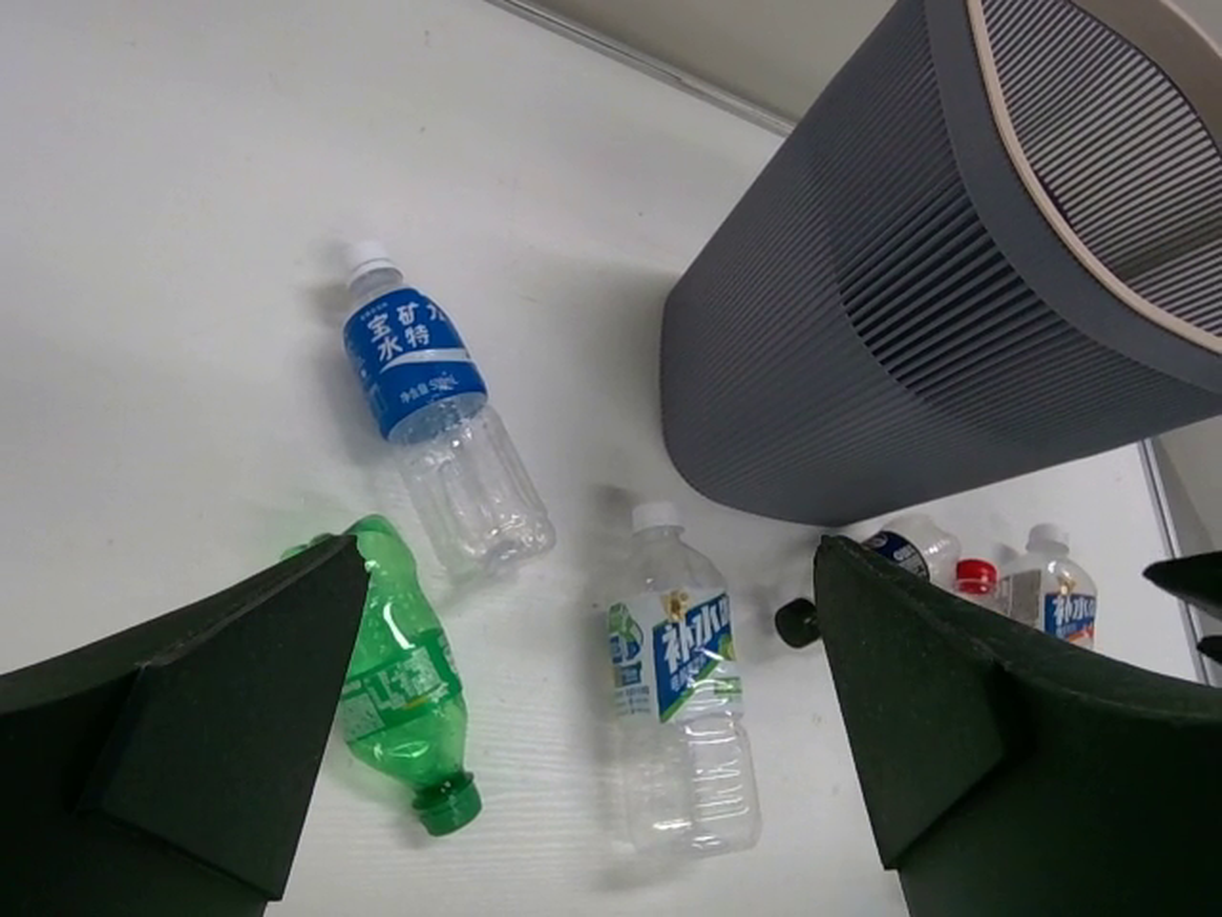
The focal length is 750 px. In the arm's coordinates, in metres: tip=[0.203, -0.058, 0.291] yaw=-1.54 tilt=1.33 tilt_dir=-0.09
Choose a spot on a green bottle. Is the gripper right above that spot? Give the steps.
Green bottle: at (401, 702)
Spot straight below the gripper: (389, 690)
Offset right in the image: about 0.007 m
Offset up in the image: about -0.004 m
Image right, in the arm's axes = (cos(yaw), sin(yaw)) = (cos(-1.54), sin(-1.54)) = (0.031, -1.000)
Image up, in the arm's axes = (-sin(yaw), cos(yaw)) = (1.000, 0.031)
Move = offset right * image right + offset up * image up = 0.007 * (0.031, -1.000) + (-0.004) * (1.000, 0.031) = (-0.004, -0.007) m
New position = tip + move = (0.203, -0.058) + (-0.004, -0.007) = (0.199, -0.065) m
Length of the move = sqrt((-0.004)^2 + (-0.007)^2) = 0.008 m
Lined up (within 0.02 m)? 0.008 < 0.02, so yes
